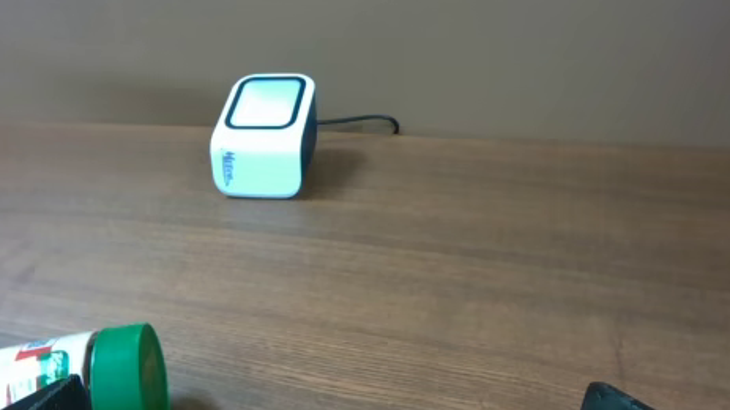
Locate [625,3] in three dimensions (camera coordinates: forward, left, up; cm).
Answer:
(49.7, -24.3, 18.8)

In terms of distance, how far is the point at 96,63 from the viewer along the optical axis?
2.138 ft

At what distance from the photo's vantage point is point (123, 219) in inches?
18.43

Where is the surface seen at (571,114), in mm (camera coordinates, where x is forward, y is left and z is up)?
(559, -218, 96)

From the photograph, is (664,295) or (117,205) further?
(117,205)

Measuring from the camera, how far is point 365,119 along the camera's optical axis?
613 millimetres

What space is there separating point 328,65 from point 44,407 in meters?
0.55

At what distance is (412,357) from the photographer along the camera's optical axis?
31.3 centimetres

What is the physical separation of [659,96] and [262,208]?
1.347 ft

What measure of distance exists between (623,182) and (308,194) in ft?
0.97

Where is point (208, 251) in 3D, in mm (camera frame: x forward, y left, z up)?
(419, 131, -39)

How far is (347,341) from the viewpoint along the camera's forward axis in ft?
1.07

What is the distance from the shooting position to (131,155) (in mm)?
595

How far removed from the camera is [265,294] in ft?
1.21

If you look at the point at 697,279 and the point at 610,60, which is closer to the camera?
the point at 697,279

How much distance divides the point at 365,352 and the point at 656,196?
0.31 m

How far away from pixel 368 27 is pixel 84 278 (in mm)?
376

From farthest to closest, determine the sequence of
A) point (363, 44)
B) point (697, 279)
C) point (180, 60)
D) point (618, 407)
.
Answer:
point (180, 60)
point (363, 44)
point (697, 279)
point (618, 407)

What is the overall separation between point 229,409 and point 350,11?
1.398 feet

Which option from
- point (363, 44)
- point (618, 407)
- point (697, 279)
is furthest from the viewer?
point (363, 44)

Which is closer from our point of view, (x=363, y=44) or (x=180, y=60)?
(x=363, y=44)

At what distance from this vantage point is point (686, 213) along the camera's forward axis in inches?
17.27

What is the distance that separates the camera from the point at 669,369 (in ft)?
0.98
